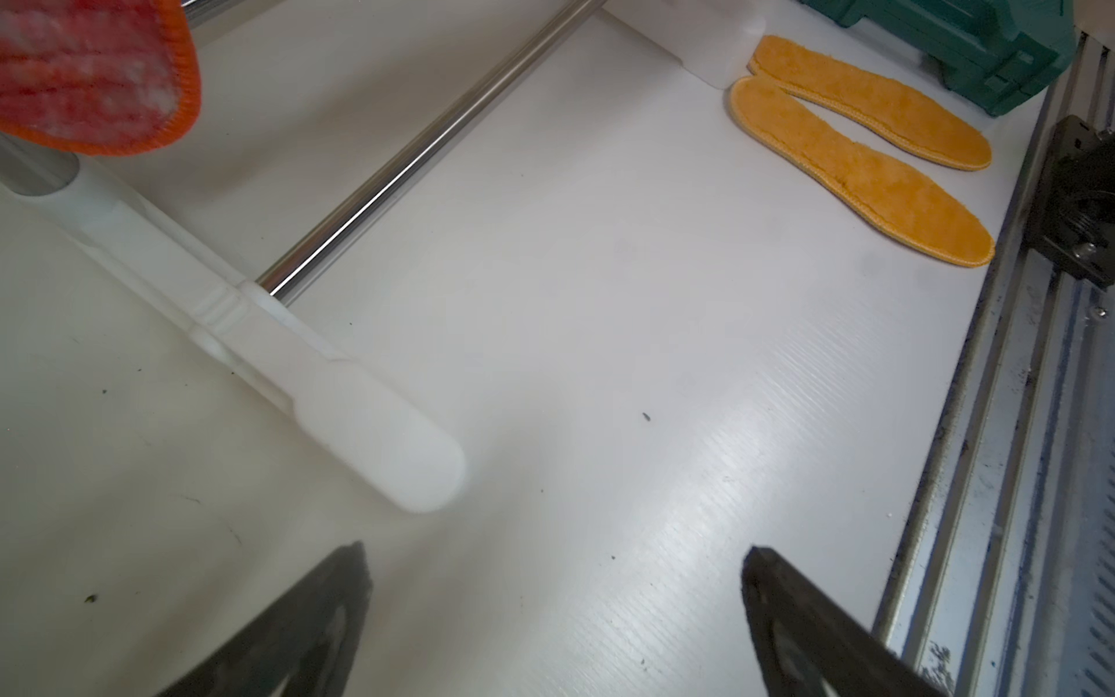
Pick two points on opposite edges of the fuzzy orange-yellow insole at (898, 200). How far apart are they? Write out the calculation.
Actual size: about 23.9 cm
Endpoints: (730, 95), (991, 258)
Size in the image = sqrt((991 - 730)^2 + (258 - 95)^2) = 308 px
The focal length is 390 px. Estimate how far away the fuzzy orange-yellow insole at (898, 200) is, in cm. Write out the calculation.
Depth = focal length * actual size / size in the image = 390 * 23.9 / 308 = 30.3 cm
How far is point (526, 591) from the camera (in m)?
0.18
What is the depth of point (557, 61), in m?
0.30
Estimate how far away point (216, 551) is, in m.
0.17
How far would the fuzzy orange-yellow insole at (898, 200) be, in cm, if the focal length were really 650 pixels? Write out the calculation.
Depth = focal length * actual size / size in the image = 650 * 23.9 / 308 = 50.4 cm
